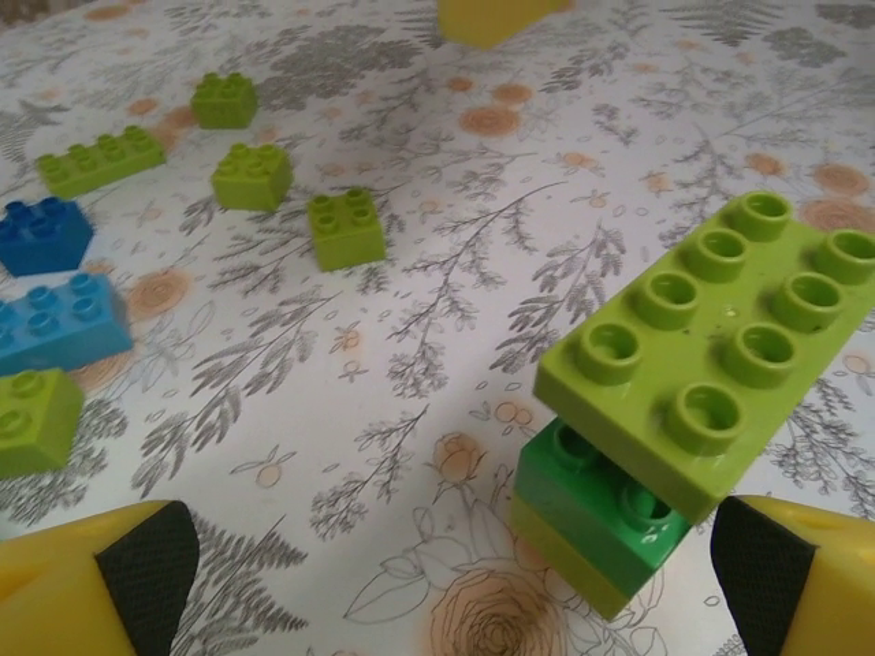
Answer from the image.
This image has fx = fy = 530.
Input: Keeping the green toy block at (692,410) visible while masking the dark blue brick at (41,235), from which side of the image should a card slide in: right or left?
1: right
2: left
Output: 2
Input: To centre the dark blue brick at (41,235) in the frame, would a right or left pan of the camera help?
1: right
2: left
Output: 2
